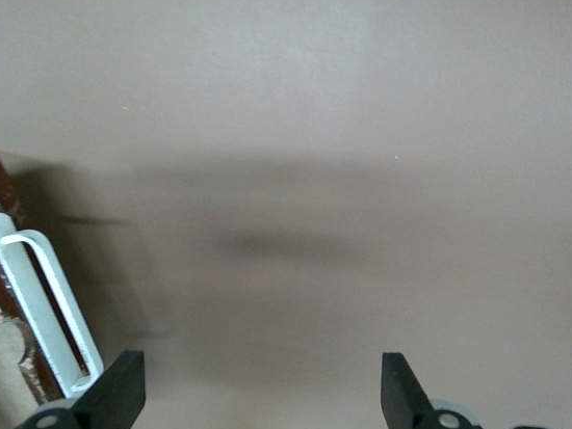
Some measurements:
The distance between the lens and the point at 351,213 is 0.52 m.
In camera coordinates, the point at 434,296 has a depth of 0.55 m.
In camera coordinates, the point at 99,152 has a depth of 0.50 m.
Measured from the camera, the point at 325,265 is 0.54 m away.
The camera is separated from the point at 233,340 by 0.58 m.
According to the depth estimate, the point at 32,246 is 0.36 m from the camera.
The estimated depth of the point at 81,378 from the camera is 0.41 m.
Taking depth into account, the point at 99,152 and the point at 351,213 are 0.32 m apart.
